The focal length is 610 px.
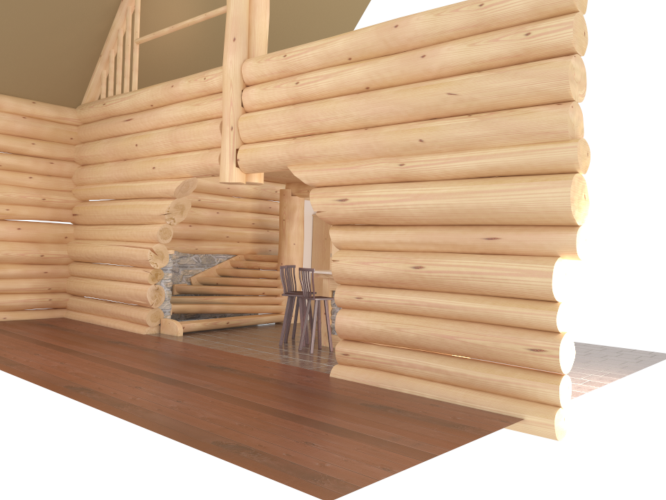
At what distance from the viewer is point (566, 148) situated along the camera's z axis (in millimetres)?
6052

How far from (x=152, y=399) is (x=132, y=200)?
19.8 ft

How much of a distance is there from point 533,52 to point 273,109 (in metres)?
3.88

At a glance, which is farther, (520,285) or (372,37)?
(372,37)

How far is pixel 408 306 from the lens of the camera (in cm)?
720

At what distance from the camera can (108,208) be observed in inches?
471

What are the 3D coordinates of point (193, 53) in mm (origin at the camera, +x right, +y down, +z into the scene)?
(-3099, -4364, 13686)

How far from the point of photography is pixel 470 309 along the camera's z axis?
21.8 feet

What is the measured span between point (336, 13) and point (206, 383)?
11.0 metres

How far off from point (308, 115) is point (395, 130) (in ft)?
4.85

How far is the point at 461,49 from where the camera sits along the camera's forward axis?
6889 millimetres

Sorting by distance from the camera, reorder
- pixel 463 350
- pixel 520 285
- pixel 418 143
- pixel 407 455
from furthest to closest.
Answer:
pixel 418 143, pixel 463 350, pixel 520 285, pixel 407 455

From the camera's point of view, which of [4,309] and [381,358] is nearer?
[381,358]

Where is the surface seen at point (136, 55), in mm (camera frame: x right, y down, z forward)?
(-3764, -3724, 11761)

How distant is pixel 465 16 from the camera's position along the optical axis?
6846 mm

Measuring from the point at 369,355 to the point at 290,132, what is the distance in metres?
3.34

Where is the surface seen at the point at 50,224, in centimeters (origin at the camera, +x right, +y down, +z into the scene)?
(-586, -53, 1274)

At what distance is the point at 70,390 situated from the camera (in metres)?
6.65

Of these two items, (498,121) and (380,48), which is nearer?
(498,121)

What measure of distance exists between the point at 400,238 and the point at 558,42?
2.71 m

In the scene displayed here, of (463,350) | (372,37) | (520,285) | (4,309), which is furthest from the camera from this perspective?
(4,309)

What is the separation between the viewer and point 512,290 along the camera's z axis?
250 inches

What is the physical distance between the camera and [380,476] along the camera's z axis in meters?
4.43
